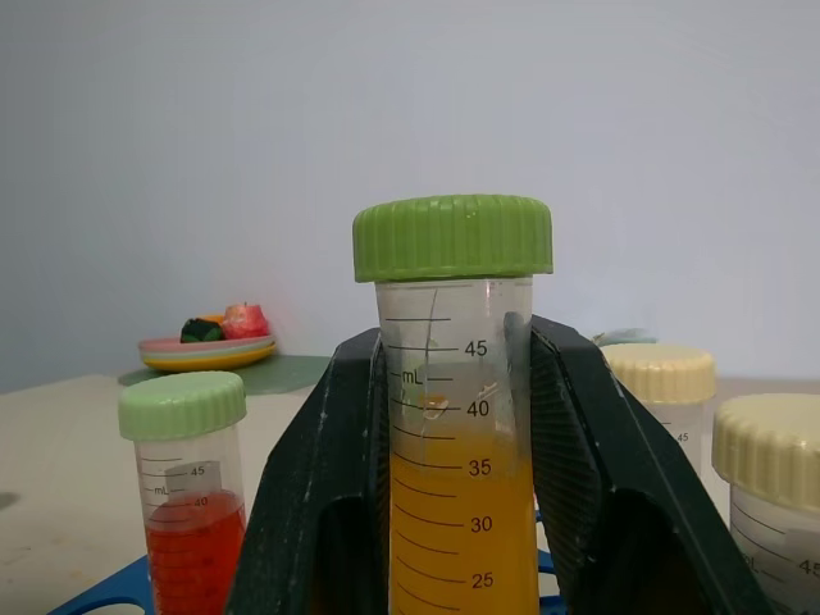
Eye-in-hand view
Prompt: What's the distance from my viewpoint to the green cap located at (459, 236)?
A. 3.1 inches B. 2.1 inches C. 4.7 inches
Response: A

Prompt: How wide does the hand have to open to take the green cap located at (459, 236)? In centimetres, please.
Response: 1.2 centimetres

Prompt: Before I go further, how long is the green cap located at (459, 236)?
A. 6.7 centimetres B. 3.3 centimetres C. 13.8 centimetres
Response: B

